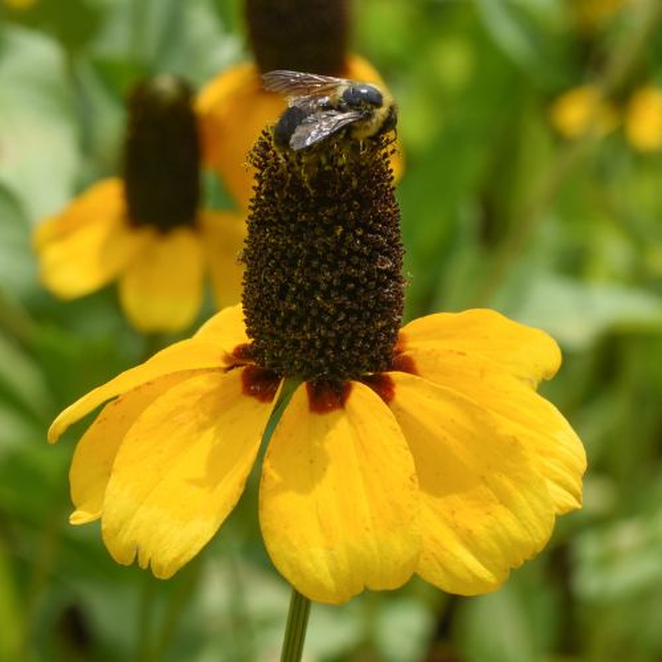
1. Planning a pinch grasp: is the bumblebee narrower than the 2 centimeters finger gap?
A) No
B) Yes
B) Yes
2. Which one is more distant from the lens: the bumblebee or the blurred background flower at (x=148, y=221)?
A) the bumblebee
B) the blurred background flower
B) the blurred background flower
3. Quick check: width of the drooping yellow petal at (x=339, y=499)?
1.4 centimeters
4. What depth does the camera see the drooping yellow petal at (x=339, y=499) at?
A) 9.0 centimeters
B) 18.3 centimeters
B) 18.3 centimeters
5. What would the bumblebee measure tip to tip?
1.3 centimeters
